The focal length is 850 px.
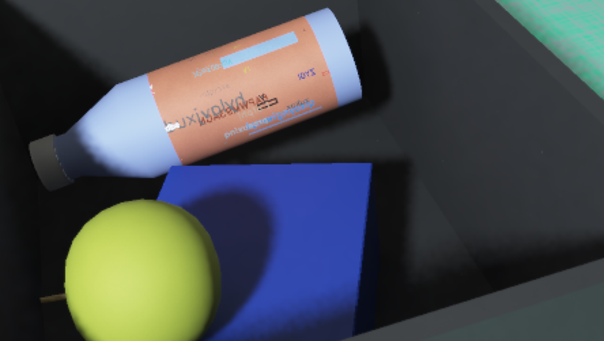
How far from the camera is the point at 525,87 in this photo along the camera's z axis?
35.9 centimetres

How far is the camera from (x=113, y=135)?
47.1cm

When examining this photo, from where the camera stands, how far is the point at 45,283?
0.521m

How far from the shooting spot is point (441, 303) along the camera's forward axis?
46.8 centimetres

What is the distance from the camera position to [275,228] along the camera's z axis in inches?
17.00

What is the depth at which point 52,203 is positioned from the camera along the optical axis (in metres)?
0.583

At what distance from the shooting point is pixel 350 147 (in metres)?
0.592

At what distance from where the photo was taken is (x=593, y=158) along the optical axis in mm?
316
